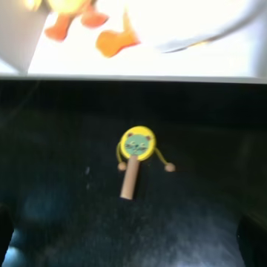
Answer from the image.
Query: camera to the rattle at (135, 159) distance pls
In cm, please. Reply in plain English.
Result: In this image, the depth of the rattle at (135, 159) is roughly 34.4 cm.
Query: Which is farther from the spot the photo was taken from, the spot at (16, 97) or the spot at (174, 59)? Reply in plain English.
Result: Ranking the spot at (16, 97) and the spot at (174, 59) by depth, the farther comes out as the spot at (16, 97).
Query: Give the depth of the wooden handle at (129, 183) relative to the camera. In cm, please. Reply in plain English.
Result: The picture puts the wooden handle at (129, 183) at a depth of 33.6 cm.
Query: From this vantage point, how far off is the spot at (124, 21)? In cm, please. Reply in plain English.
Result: The camera is separated from the spot at (124, 21) by 30.5 cm.
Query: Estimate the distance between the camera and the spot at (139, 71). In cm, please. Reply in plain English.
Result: The camera is separated from the spot at (139, 71) by 31.0 cm.
